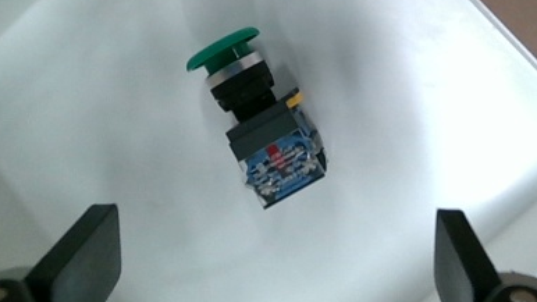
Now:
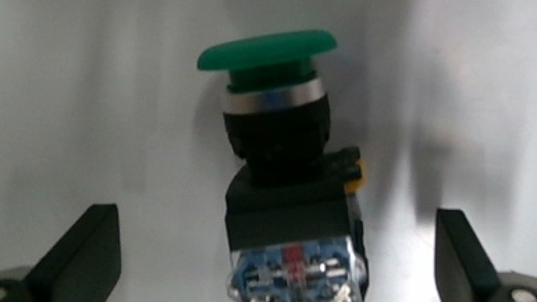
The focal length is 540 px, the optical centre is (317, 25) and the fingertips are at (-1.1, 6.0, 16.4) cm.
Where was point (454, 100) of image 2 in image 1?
[345, 36]
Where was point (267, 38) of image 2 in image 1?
[219, 40]
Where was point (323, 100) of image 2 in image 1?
[262, 62]
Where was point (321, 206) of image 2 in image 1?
[279, 118]
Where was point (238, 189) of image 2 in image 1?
[231, 128]
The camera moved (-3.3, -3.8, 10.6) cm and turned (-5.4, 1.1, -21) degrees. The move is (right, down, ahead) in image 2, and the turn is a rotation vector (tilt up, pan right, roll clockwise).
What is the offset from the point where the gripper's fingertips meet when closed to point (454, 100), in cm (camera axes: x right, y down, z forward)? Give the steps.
Match in image 1: (345, 36)
Lens distortion: small
Corrected for the turn = (345, 36) rotated by (5.4, -1.1, 21) degrees = (338, -6)
Shift in x = 338 - 454 = -116 px
Pixels from centre = 338 - 317 = 21 px
Depth = (focal length * move right - pixels from centre * move ahead) / shift = (540 * (-3.3) - 21 * 10.6) / (-116) = (-1782 - 222.6) / (-116) = -2004.6 / (-116) = 17.3 cm
Right of the camera = (x - centre x) * depth / focal length = (454 - 317) * 17.3 / 540 = 4.4 cm
Down from the camera = (y - centre y) * depth / focal length = (100 - 25) * 17.3 / 540 = 2.4 cm
Offset = (right, down, depth) - fingertips = (4.4, 2.4, 17.3) - (-1.1, 6.0, 16.4) = (5.5, -3.6, 0.9) cm
Between the fingers? no
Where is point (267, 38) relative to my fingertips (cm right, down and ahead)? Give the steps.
Match in image 1: (219, 40)
Lens distortion: small
Corrected for the turn = (219, 40) rotated by (5.4, -1.1, 21) degrees = (218, -48)
Shift in y = -48 - 38 = -86 px
Pixels from centre = -48 - 25 = -73 px
Depth = (focal length * move down - pixels from centre * move ahead) / shift = (540 * (-3.8) - (-73) * 10.6) / (-86) = (-2052 - (-773.8)) / (-86) = -1278.2 / (-86) = 14.9 cm
Right of the camera = (x - centre x) * depth / focal length = (267 - 317) * 14.9 / 540 = -1.4 cm
Down from the camera = (y - centre y) * depth / focal length = (38 - 25) * 14.9 / 540 = 0.4 cm
Offset = (right, down, depth) - fingertips = (-1.4, 0.4, 14.9) - (-1.1, 6.0, 16.4) = (-0.3, -5.6, -1.5) cm
Between the fingers? no
